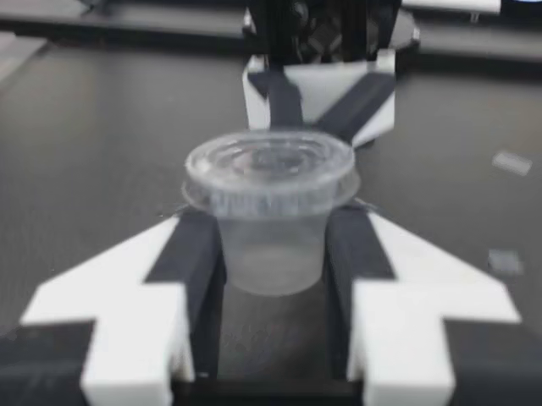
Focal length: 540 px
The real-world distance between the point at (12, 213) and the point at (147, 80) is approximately 19.9 cm.
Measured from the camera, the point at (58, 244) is 30.8 cm away.
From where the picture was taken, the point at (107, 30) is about 54.1 cm away.
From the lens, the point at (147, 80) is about 47.7 cm away.
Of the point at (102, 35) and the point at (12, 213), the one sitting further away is the point at (102, 35).
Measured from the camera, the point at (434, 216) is 33.8 cm away.
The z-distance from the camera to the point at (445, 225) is 33.3 cm.
